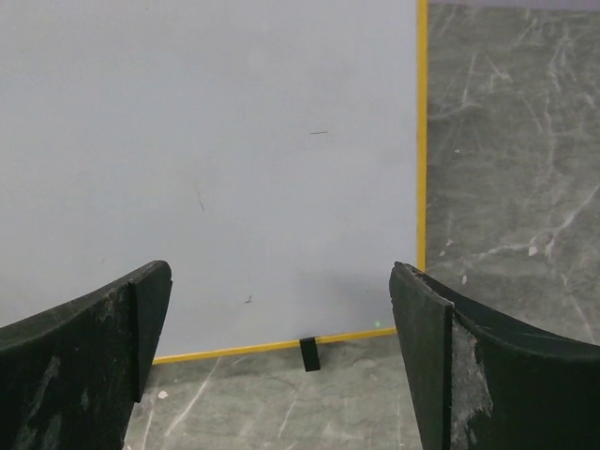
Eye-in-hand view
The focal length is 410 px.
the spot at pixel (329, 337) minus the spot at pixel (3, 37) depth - 106 mm
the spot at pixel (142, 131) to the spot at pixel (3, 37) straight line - 91 mm
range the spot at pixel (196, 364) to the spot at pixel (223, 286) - 98 mm
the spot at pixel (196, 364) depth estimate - 361 mm
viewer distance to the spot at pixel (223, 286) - 310 mm
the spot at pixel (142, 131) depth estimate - 261 mm
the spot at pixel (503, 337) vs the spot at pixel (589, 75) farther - the spot at pixel (589, 75)
